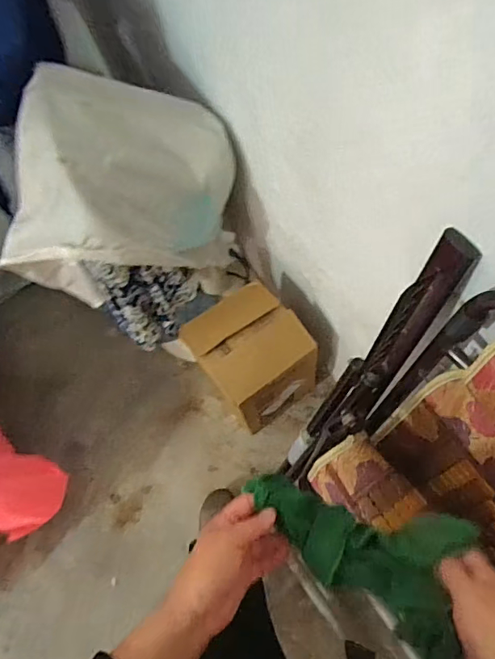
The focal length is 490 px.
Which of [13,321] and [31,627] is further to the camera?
[13,321]

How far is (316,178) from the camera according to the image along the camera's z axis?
0.785m

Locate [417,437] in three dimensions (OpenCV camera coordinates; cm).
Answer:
(25.3, 16.0, 69.9)

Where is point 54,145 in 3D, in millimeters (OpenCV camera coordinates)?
(-287, -272, 775)

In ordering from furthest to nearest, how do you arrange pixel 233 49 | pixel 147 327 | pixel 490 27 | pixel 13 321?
1. pixel 13 321
2. pixel 147 327
3. pixel 233 49
4. pixel 490 27

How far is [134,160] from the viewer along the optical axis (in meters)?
0.865

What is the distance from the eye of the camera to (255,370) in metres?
1.067

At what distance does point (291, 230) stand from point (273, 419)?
21.35 inches

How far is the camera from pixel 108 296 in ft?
3.159

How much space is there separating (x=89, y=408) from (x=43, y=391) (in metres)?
0.144

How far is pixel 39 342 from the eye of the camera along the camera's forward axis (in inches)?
61.10

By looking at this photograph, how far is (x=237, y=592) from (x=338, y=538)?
0.363 feet

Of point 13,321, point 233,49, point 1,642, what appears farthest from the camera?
point 13,321

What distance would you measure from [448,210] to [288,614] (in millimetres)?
999

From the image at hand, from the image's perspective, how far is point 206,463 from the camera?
132.3cm

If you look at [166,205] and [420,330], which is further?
[166,205]

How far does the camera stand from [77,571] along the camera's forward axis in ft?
4.037

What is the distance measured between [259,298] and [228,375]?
0.189 metres

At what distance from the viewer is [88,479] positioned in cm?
132.5

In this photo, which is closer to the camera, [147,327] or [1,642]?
[147,327]

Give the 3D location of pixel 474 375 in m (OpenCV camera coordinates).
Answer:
(0.241, 0.049, 0.502)

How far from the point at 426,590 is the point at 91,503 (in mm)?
1062

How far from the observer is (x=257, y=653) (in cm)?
78.6
